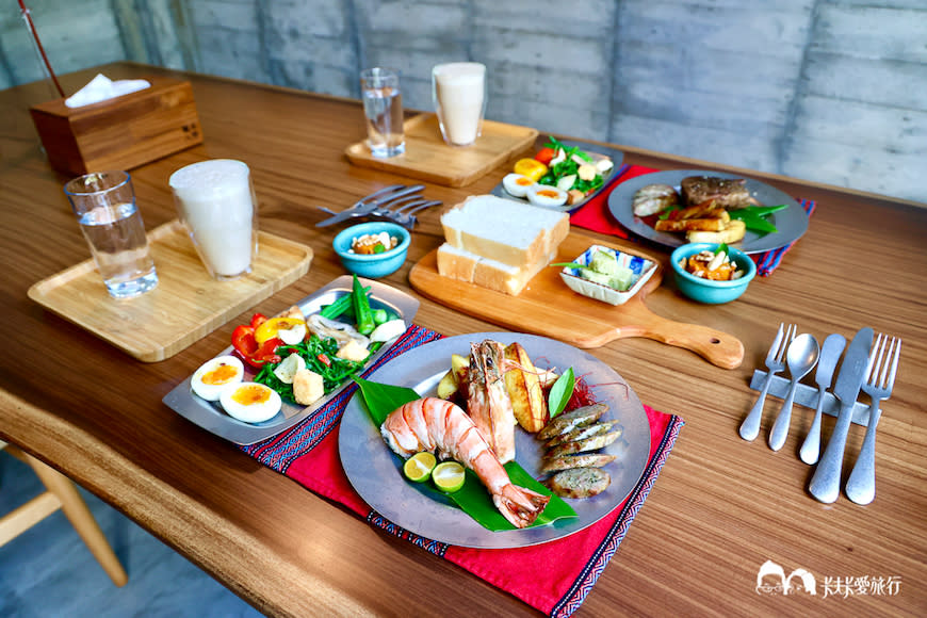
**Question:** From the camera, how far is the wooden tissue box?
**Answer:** 114.2 centimeters

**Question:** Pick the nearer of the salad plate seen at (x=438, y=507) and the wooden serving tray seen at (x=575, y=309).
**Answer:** the salad plate

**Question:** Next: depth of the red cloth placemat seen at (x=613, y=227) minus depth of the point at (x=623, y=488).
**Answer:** 37.3 centimeters

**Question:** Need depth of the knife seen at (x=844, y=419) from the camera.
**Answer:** 63.5 centimeters

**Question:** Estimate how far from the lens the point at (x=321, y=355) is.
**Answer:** 72.2 centimeters

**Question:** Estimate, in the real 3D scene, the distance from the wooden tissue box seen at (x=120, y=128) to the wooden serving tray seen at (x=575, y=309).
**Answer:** 77.5 centimeters

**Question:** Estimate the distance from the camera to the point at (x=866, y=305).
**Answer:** 80.2 centimeters

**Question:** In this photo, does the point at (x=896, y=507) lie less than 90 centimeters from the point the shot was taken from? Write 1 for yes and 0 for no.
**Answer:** 1

